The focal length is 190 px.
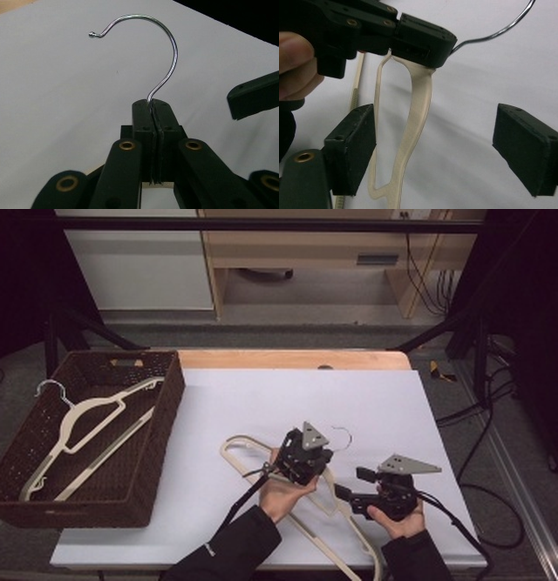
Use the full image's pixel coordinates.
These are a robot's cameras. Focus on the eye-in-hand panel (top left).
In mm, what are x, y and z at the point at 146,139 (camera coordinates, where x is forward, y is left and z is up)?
(73, -2, -14)

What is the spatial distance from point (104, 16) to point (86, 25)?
39 mm

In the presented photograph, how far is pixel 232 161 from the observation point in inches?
7.18

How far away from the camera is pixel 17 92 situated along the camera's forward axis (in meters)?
0.205

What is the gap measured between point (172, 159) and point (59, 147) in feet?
0.440

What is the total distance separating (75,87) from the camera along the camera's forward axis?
8.55 inches

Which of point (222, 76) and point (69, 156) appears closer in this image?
point (69, 156)

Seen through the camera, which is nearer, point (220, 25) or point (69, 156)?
point (69, 156)

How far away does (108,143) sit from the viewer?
0.181 m

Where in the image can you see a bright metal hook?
[176, 51]

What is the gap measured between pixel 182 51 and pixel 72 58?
15.3 centimetres

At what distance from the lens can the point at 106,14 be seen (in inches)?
12.26

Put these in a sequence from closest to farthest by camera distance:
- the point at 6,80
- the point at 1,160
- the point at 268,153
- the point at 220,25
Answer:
the point at 1,160 → the point at 268,153 → the point at 6,80 → the point at 220,25

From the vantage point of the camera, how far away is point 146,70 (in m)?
0.245

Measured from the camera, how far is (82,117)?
0.195m

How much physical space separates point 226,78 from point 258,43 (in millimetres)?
106

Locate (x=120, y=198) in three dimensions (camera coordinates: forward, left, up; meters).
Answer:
(0.046, 0.005, -0.023)

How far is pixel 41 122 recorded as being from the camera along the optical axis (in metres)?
0.187
